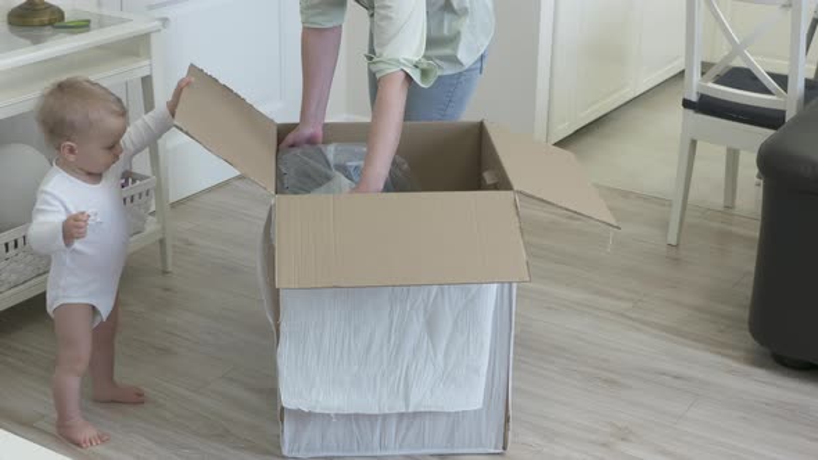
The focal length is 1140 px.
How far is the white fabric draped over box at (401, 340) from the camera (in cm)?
206.6
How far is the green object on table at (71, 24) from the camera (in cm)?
265.8
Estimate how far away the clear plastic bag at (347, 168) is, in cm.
227.5
